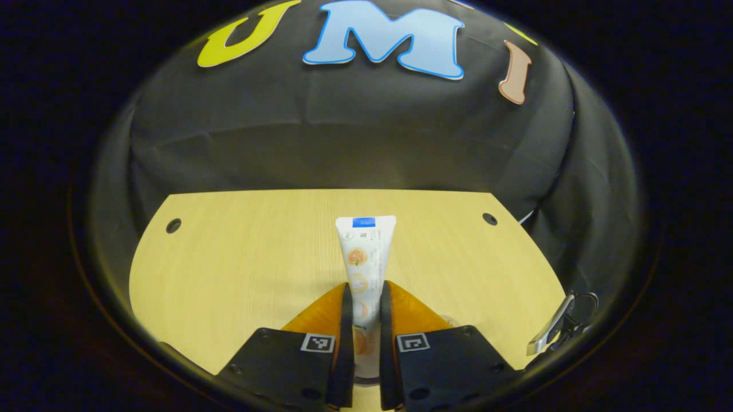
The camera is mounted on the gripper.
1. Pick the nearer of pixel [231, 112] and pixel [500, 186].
pixel [231, 112]
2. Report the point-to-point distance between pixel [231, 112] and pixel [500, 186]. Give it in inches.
39.1
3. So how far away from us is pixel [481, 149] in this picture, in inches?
19.6
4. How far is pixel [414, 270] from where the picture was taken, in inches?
12.8
